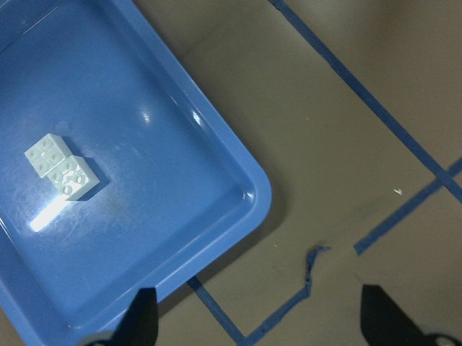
The gripper-frame move from the fingertips to the block at 50,151 is 18.7 cm to the left, 6.5 cm up and 16.6 cm forward.
